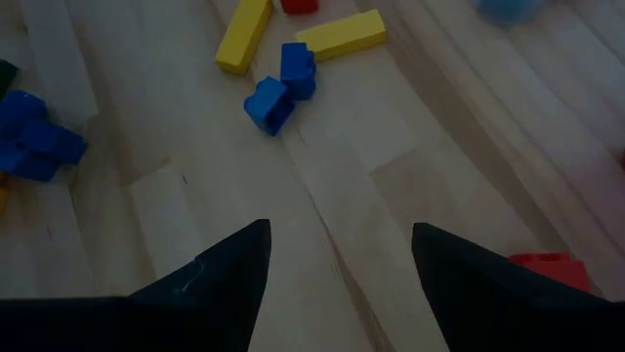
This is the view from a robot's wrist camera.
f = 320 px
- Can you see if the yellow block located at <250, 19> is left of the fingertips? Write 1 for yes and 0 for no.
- 1
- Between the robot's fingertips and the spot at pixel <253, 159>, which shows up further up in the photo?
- In the photo, the spot at pixel <253, 159> appears further up.
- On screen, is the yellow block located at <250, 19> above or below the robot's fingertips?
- In the shot, the yellow block located at <250, 19> is above the robot's fingertips.
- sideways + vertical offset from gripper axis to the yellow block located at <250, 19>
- You'd move 6.7 centimeters left and 8.8 centimeters up.
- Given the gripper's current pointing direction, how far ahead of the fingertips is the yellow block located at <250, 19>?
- 20.8 centimeters or so.
